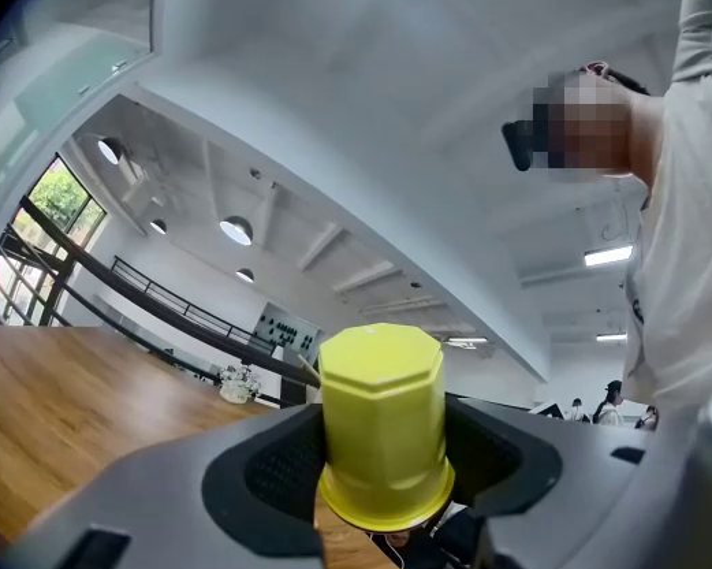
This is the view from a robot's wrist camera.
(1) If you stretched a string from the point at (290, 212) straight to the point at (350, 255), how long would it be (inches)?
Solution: approx. 72.6 inches
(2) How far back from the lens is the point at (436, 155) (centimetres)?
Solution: approx. 228.5 centimetres
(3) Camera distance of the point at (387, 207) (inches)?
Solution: approx. 70.4 inches
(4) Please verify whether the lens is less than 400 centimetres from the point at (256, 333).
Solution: no
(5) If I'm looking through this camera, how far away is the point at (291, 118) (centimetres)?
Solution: approx. 151.5 centimetres
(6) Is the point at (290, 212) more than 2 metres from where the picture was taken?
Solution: yes
